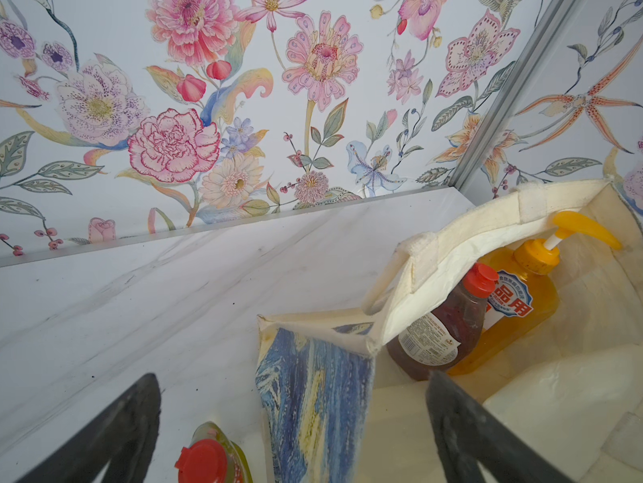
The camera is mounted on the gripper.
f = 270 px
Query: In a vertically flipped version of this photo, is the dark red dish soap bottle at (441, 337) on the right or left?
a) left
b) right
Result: b
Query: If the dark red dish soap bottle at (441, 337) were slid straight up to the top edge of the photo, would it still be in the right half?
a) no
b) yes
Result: b
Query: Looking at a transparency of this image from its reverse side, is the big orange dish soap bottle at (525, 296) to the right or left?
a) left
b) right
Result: a
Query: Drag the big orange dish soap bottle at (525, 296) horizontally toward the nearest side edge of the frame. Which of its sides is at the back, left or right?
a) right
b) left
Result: b
